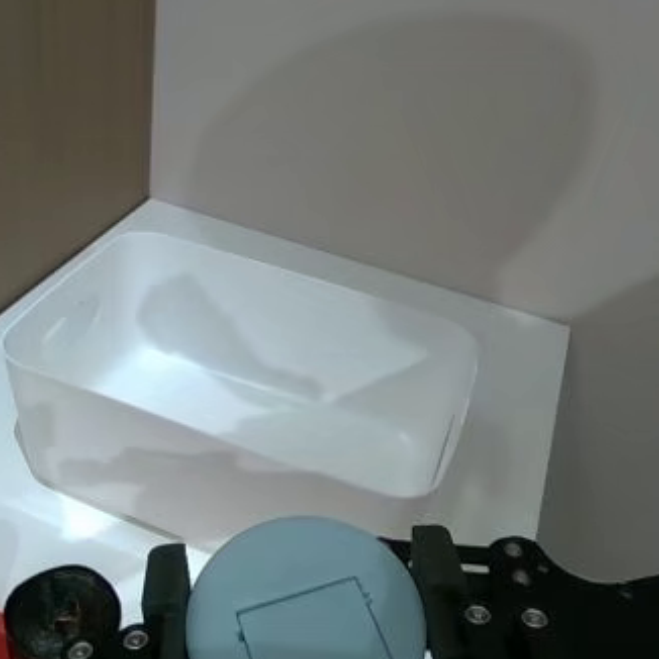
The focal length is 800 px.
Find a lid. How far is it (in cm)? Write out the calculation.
Position in the image: (306, 631)
Edge pixels: (186, 638), (424, 617)
Span in pixels = sqrt((424 - 186)^2 + (638 - 617)^2) = 239 px
Real span ≈ 4.9 cm
Distance from the camera = focal length * real span / span in pixels = 800 * 4.9 / 239 = 16.4 cm
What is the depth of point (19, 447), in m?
0.604
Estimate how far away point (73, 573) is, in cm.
32.6
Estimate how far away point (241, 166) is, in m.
0.869
